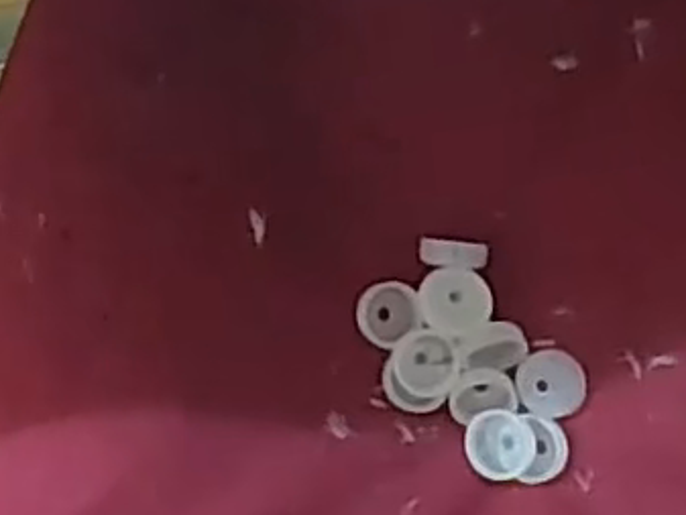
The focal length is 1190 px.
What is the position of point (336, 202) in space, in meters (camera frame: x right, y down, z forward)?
(-0.002, -0.014, 0.304)

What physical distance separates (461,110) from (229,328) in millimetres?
79

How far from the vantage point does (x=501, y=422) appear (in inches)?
12.11

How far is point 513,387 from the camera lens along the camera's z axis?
0.305m

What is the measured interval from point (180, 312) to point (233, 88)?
5.8cm

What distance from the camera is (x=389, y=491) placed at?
301 millimetres

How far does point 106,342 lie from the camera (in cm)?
28.3

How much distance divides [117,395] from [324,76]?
0.096 metres

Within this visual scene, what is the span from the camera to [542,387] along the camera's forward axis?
0.987 ft

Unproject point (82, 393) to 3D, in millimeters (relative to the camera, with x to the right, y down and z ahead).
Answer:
(-62, 33, 282)

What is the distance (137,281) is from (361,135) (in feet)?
0.224

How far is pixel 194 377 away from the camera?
0.290 metres

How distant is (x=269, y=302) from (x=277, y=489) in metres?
0.045

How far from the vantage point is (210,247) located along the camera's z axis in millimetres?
294

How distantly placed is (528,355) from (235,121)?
0.093 metres

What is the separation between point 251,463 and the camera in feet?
0.959

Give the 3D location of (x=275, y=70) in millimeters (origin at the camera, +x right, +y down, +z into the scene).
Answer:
(-17, -48, 302)

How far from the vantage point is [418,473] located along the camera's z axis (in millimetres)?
303
